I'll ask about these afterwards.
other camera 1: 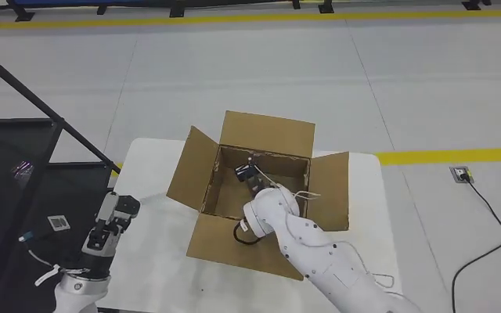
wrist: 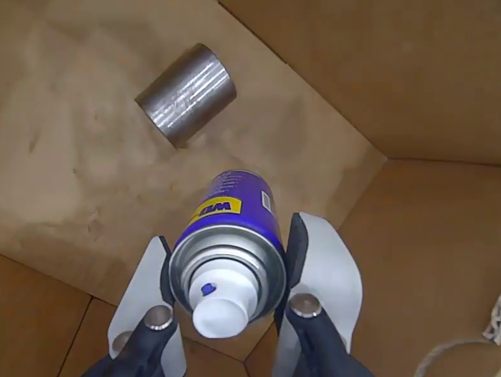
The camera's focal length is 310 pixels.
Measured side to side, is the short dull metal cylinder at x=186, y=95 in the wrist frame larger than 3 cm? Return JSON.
{"value": true}
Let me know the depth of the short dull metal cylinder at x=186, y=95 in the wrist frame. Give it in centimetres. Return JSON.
{"value_cm": 18.3}
